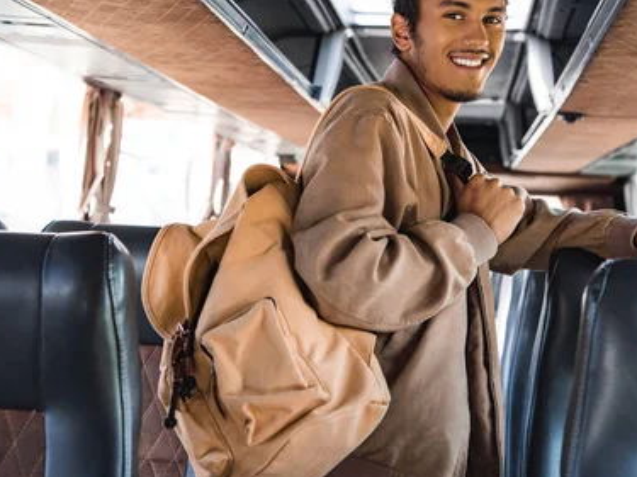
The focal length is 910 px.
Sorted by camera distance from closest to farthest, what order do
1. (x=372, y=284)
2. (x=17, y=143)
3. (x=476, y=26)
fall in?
(x=372, y=284), (x=476, y=26), (x=17, y=143)

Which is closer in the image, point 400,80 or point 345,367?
point 345,367

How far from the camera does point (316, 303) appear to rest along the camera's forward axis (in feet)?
5.40

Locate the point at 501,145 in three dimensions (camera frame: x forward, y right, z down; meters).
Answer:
(18.63, 3.73, -1.90)

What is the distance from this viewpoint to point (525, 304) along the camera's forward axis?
308 centimetres

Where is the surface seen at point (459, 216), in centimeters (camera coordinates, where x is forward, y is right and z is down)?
(181, 28, -4)

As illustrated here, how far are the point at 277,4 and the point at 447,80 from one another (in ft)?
24.6

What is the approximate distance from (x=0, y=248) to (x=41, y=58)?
6.79 metres

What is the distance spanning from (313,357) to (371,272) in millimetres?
181

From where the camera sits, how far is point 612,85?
802cm

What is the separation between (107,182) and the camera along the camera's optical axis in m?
9.84

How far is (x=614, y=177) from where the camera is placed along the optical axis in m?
17.4

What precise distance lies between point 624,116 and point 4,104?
635 centimetres

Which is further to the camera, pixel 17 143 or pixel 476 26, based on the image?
pixel 17 143

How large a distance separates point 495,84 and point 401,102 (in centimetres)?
1383

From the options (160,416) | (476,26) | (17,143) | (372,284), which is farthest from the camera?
(17,143)

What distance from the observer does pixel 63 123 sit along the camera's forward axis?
31.6 ft

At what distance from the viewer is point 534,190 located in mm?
19185

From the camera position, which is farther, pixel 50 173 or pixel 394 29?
pixel 50 173

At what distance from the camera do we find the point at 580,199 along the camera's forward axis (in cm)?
1841

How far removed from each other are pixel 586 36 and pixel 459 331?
549 centimetres

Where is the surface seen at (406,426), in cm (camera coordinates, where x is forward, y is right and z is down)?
(173, 17, 35)

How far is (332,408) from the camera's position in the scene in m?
1.60
